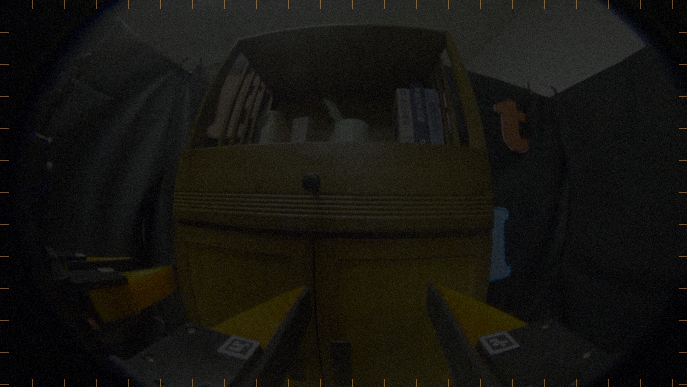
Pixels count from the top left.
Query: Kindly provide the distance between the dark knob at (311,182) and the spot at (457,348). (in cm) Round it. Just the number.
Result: 27
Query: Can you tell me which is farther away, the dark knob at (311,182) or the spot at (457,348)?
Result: dark knob at (311,182)
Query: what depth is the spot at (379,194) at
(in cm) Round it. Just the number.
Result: 31
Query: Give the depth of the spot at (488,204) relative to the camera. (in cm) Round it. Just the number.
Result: 30
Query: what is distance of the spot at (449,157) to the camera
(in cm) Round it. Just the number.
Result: 31
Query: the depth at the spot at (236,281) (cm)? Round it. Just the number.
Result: 33
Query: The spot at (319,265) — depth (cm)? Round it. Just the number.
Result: 32
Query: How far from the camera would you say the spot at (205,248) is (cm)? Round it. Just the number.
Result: 34
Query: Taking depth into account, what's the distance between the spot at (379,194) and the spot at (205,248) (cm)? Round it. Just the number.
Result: 32
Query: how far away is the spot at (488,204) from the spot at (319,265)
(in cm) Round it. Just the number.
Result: 28
